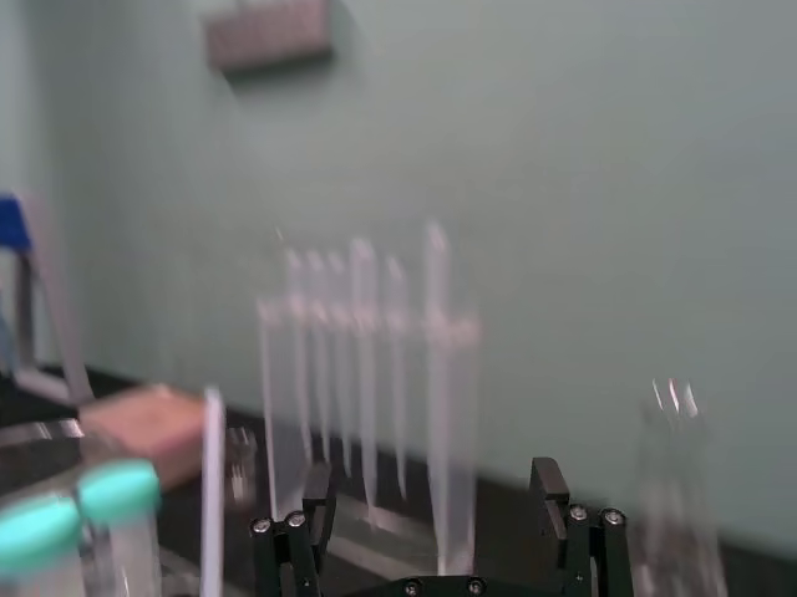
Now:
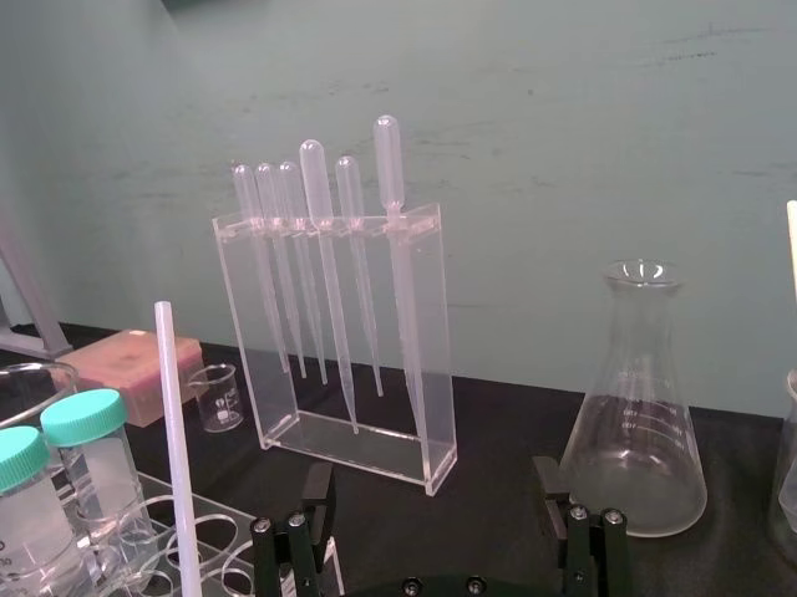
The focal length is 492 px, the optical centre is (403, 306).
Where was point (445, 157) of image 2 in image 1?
[476, 247]
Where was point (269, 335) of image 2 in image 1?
[296, 417]
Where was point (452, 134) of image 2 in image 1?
[485, 227]
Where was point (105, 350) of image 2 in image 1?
[131, 409]
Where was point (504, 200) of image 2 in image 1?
[531, 294]
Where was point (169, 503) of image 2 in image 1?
[177, 581]
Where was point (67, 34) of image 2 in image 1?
[138, 103]
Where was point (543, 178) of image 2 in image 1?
[570, 277]
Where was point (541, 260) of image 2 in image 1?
[563, 355]
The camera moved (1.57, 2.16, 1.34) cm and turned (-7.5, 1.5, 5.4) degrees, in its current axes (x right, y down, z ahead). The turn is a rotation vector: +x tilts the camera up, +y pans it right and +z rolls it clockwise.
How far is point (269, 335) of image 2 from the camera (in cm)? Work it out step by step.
Match in image 1: (296, 417)
Lens distortion: small
Without the rotation = (296, 417) rotated by (7.5, -1.5, -5.4) degrees = (293, 361)
Disparity in y = 361 - 335 = 26 px
Pixels from centre = 361 - 306 = 55 px
Depth = (focal length * move down - pixels from centre * move ahead) / disparity = (492 * 2.16 - 55 * 1.34) / 26 = (1062.72 - 73.7) / 26 = 989.02 / 26 = 38.0 cm
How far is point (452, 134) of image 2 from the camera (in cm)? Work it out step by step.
Match in image 1: (485, 227)
Lens distortion: small
Without the rotation = (485, 227) rotated by (7.5, -1.5, -5.4) degrees = (463, 153)
Disparity in y = 153 - 134 = 19 px
Pixels from centre = 153 - 306 = -153 px
Depth = (focal length * move down - pixels from centre * move ahead) / disparity = (492 * 2.16 - (-153) * 1.34) / 19 = (1062.72 - (-205.02)) / 19 = 1267.74 / 19 = 66.7 cm
